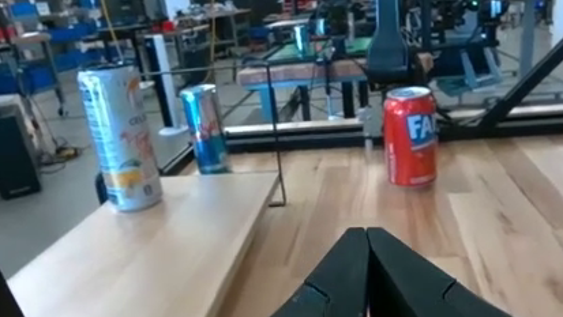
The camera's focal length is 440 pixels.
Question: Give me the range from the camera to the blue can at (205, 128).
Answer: 68.7 centimetres

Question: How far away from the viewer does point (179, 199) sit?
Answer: 52.2 centimetres

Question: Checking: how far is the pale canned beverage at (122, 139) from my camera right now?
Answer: 47.5 centimetres

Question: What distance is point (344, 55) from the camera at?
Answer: 189.1 centimetres

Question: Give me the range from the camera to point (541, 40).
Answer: 406.0 centimetres

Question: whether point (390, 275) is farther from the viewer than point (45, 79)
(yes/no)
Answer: no

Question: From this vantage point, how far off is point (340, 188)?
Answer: 60.5 centimetres

